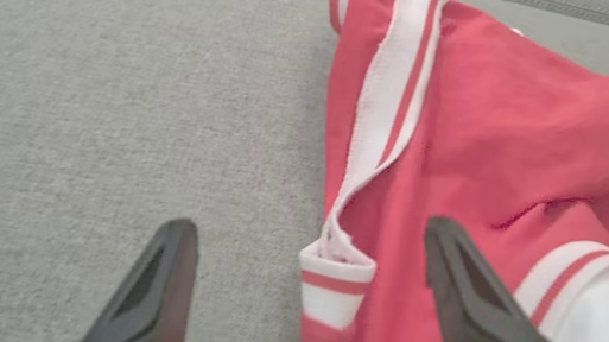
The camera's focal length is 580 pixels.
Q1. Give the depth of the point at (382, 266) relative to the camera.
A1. 166 millimeters, roughly.

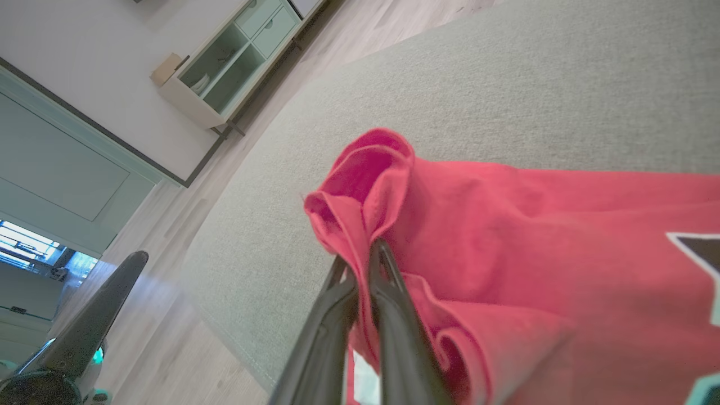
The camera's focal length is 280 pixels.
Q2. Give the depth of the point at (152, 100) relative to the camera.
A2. 1779 millimeters, roughly.

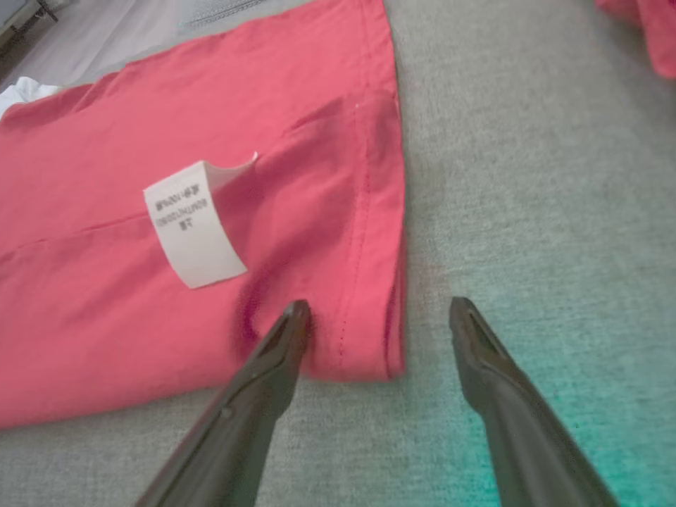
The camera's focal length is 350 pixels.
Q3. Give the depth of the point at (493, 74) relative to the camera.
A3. 146 millimeters, roughly.

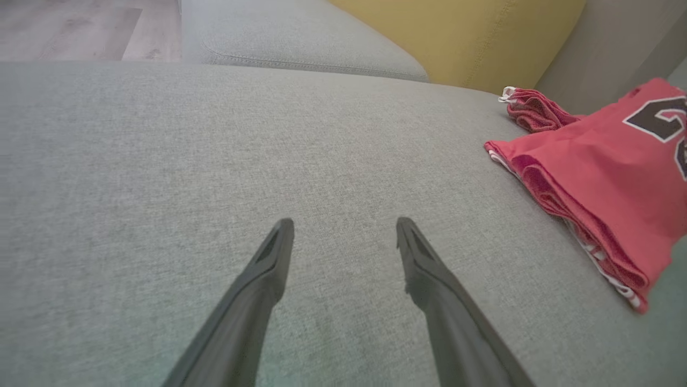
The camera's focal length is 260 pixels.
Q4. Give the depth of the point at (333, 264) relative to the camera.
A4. 137 millimeters, roughly.

